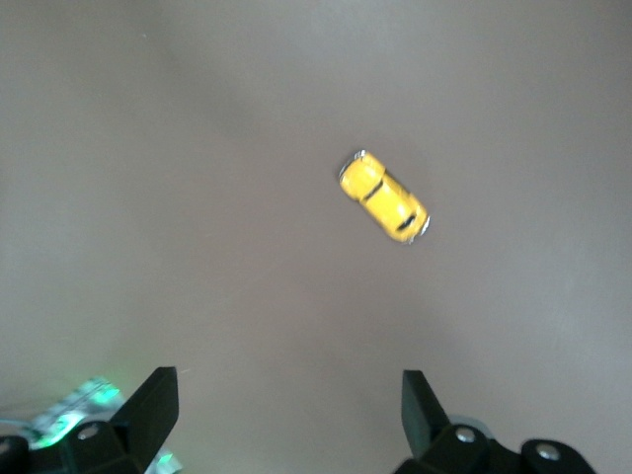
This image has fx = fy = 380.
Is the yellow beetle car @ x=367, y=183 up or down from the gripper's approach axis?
up

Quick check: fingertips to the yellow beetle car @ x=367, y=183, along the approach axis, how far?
25.0 cm

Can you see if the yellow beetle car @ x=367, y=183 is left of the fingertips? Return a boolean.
false

